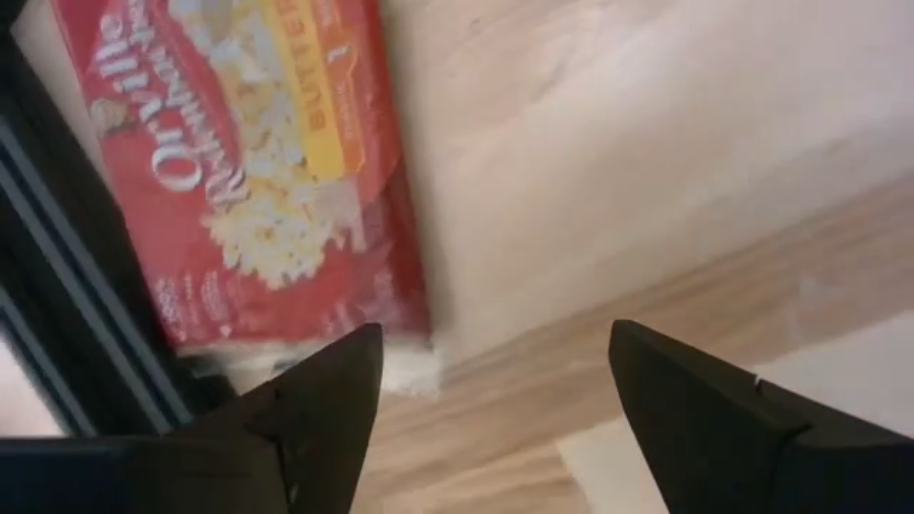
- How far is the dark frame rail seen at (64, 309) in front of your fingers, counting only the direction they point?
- 6.0 centimeters.
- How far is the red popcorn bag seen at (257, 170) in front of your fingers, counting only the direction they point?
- 4.1 centimeters.
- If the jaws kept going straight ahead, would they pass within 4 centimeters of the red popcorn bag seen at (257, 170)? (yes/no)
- No.
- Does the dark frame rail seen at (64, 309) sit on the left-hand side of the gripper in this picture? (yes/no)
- Yes.
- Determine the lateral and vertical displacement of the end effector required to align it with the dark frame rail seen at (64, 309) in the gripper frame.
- 16.0 centimeters to the left; 2.1 centimeters down.
